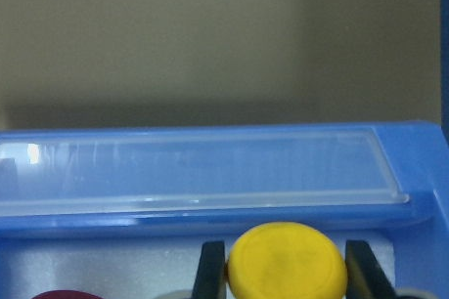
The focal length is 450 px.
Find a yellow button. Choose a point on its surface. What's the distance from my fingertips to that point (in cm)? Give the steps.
Where the fingertips would meet: pixel (283, 268), depth ≈ 16.0 cm
Yellow button: pixel (288, 275), depth ≈ 13.8 cm
Ahead = object depth - fingertip depth = 13.8 - 16.0 = -2.2 cm
Right of the fingertips ≈ 0.0 cm
Down from the fingertips ≈ -0.6 cm
Distance = √(ahead² + right² + down²) = √((-2.2)² + 0.0² + (-0.6)²) = 2.3 cm
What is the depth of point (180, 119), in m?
0.224
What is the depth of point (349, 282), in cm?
14.6
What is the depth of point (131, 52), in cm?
22.3
